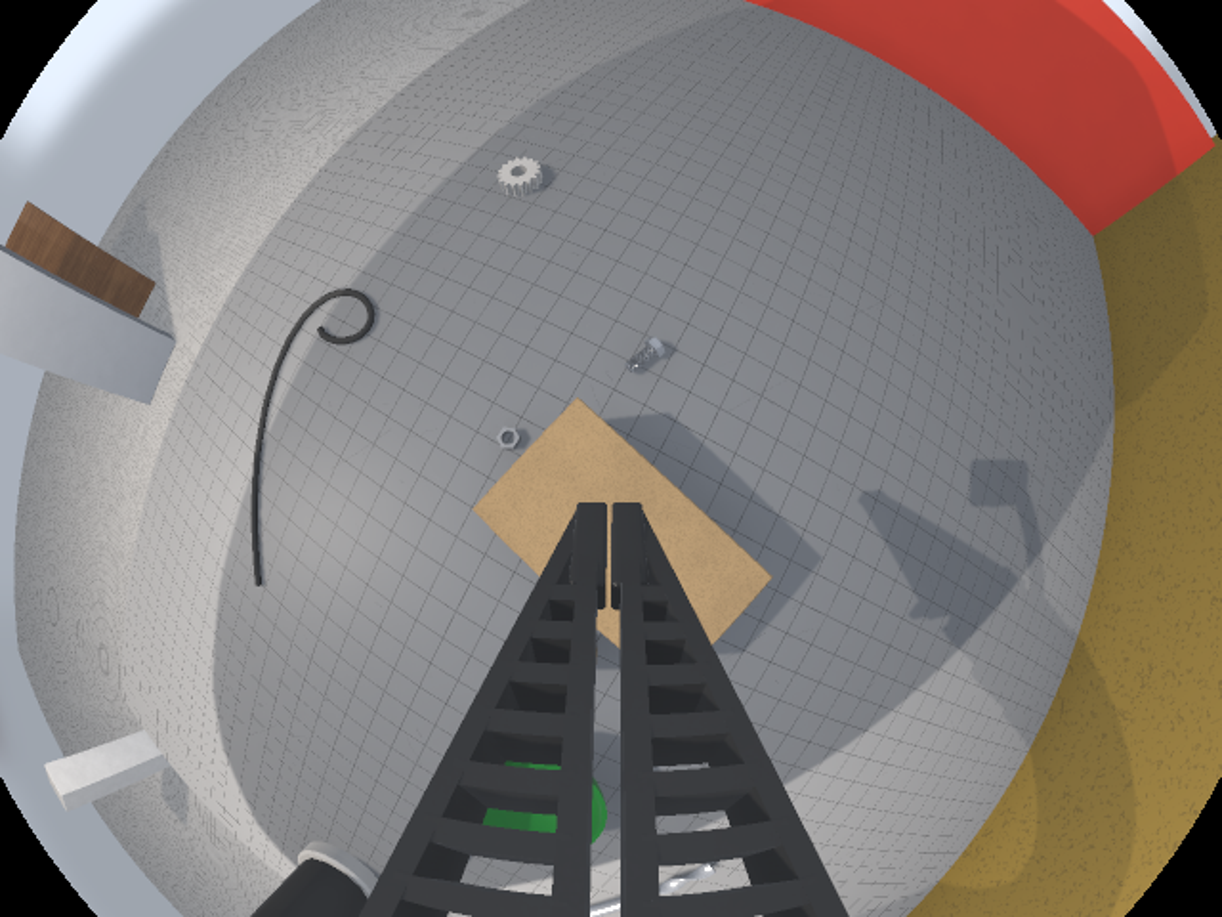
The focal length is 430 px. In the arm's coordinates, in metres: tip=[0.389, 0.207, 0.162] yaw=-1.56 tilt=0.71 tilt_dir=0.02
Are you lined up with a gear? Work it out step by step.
Gear: pixel (520, 169)
Where the gripper would land, going straight down: (612, 516)
Error right in the picture ≈ -0.077 m
Error up in the picture ≈ 0.271 m
Picture right, in the arm's axes = (cos(yaw), sin(yaw)) = (cos(-1.56), sin(-1.56)) = (0.011, -1.000)
Picture up, in the arm's axes = (-sin(yaw), cos(yaw)) = (1.000, 0.011)
Move = error right × picture right + error up × picture up = -0.077 × (0.011, -1.000) + 0.271 × (1.000, 0.011) = (0.270, 0.080) m
Target = tip + move = (0.389, 0.207) + (0.270, 0.080) = (0.659, 0.287) m
Distance to move = √(0.270² + 0.080²) = 0.282 m
Lined up (within 0.02 m)? 0.282 ≥ 0.02, so no
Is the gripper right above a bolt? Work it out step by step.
Bolt: pixel (646, 354)
Where the gripper would land, going straight down: (612, 516)
Error right in the picture ≈ 0.020 m
Error up in the picture ≈ 0.101 m
Picture right, in the arm's axes = (cos(yaw), sin(yaw)) = (cos(-1.56), sin(-1.56)) = (0.011, -1.000)
Picture up, in the arm's axes = (-sin(yaw), cos(yaw)) = (1.000, 0.011)
Move = error right × picture right + error up × picture up = 0.020 × (0.011, -1.000) + 0.101 × (1.000, 0.011) = (0.101, -0.019) m
Target = tip + move = (0.389, 0.207) + (0.101, -0.019) = (0.490, 0.188) m
Distance to move = √(0.101² + (-0.019)²) = 0.103 m
Lined up (within 0.02 m)? 0.103 ≥ 0.02, so no
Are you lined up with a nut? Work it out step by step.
Nut: pixel (505, 432)
Where the gripper would land, going straight down: (612, 516)
Error right in the picture ≈ -0.067 m
Error up in the picture ≈ 0.050 m
Picture right, in the arm's axes = (cos(yaw), sin(yaw)) = (cos(-1.56), sin(-1.56)) = (0.011, -1.000)
Picture up, in the arm's axes = (-sin(yaw), cos(yaw)) = (1.000, 0.011)
Move = error right × picture right + error up × picture up = -0.067 × (0.011, -1.000) + 0.050 × (1.000, 0.011) = (0.049, 0.068) m
Target = tip + move = (0.389, 0.207) + (0.049, 0.068) = (0.438, 0.275) m
Distance to move = √(0.049² + 0.068²) = 0.084 m
Lined up (within 0.02 m)? 0.084 ≥ 0.02, so no
